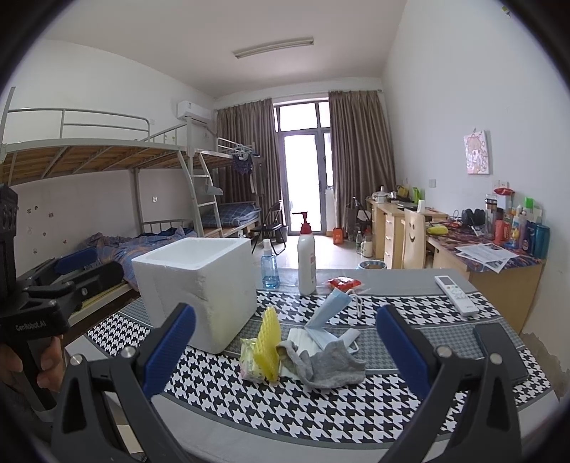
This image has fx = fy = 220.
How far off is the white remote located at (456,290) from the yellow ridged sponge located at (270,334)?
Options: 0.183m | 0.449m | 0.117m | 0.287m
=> 0.449m
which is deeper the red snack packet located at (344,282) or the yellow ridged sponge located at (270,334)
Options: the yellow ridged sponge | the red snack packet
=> the red snack packet
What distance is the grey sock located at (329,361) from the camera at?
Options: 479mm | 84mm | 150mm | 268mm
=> 268mm
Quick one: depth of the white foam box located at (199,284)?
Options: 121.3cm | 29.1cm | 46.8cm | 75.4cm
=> 29.1cm
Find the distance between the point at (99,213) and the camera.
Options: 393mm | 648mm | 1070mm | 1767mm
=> 1767mm
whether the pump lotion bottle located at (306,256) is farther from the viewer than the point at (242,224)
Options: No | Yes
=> No
